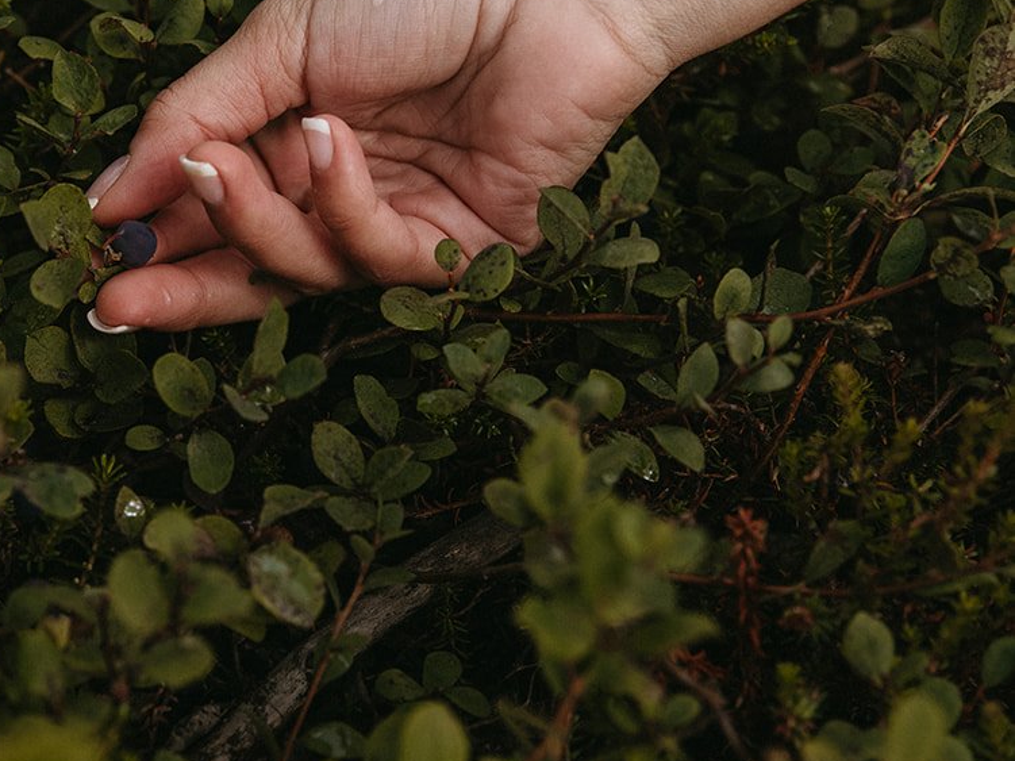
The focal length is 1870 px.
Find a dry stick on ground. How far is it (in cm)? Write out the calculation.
Pixel: (302, 661)
Edges: (189, 757), (506, 523)
Size in the image = √((506 - 189)² + (757 - 523)²) = 394 px
Physical size ≈ 10.8 cm
Distance from the camera = focal length · physical size / size in the image = 1870 · 10.8 / 394 = 51.3 cm
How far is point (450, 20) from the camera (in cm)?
59.0
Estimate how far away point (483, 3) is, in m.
0.592
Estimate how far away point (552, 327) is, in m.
0.578
